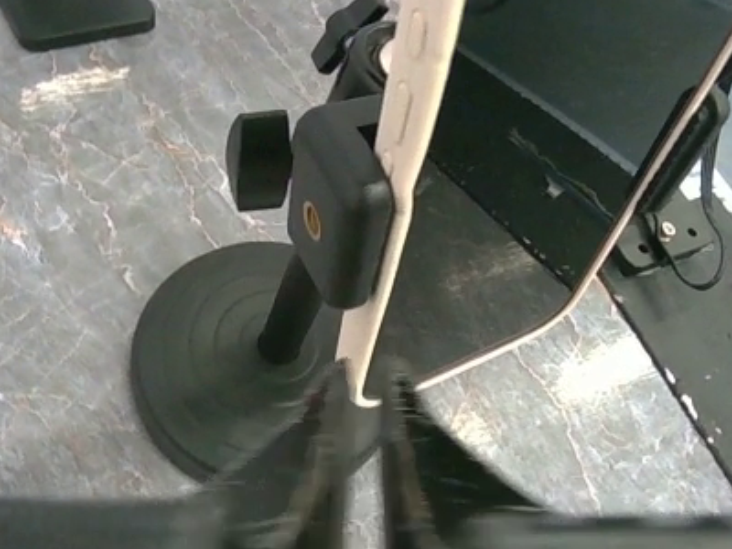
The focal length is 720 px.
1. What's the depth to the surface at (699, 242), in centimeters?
That's 40.1 cm.
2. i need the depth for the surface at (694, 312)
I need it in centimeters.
About 38.2 cm from the camera.
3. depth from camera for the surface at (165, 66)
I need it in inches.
The depth is 14.8 in.
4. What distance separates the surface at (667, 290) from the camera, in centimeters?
It's about 38.6 cm away.
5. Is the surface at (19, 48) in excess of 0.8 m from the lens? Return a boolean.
false
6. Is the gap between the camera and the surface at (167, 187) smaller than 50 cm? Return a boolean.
true
